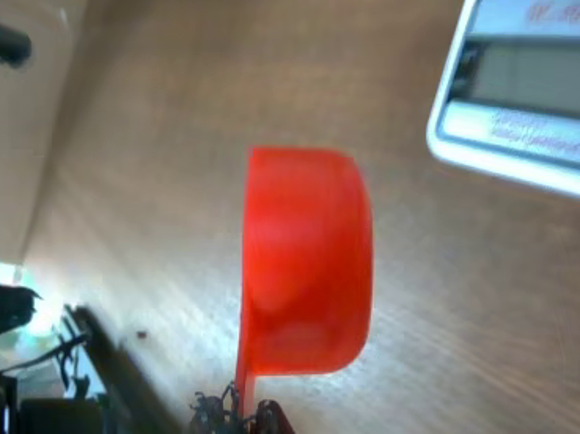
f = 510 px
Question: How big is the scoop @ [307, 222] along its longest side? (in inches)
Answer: 1.8

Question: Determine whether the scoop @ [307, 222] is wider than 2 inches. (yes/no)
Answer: No.

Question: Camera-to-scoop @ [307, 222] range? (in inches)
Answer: 3.9

